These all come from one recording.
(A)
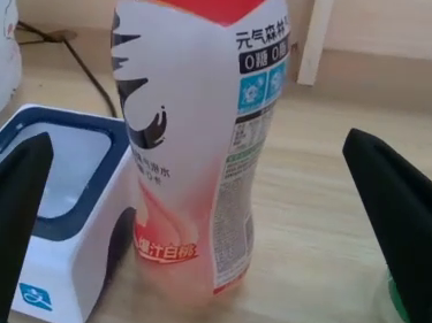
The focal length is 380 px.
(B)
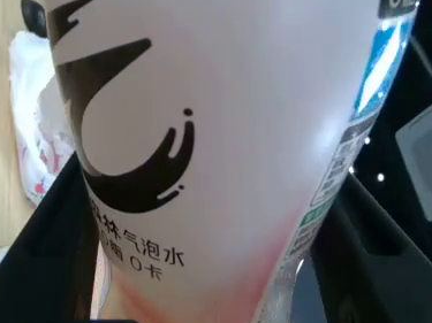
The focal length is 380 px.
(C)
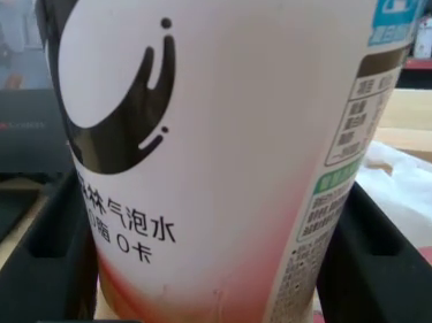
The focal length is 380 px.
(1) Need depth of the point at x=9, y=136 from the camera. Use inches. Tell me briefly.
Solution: Estimated at 17.4 inches.
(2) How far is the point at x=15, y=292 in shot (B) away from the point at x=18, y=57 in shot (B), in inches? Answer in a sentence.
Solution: My estimate is 18.0 inches.
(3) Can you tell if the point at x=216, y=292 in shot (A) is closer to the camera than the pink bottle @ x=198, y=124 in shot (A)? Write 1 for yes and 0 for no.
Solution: 0
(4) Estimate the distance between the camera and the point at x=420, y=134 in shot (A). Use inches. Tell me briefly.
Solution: Depth: 14.6 inches.
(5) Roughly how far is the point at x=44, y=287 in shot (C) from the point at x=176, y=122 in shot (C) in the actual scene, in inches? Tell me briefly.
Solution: About 1.7 inches.
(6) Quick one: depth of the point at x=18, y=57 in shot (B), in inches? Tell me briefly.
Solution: About 17.6 inches.
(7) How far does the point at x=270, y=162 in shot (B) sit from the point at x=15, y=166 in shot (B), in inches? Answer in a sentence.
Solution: They're about 18.8 inches apart.
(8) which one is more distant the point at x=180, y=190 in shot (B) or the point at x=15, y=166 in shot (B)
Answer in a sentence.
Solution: It's the point at x=15, y=166 in shot (B).
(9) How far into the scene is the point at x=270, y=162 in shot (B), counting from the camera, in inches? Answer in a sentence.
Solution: Its depth is about 2.5 inches.
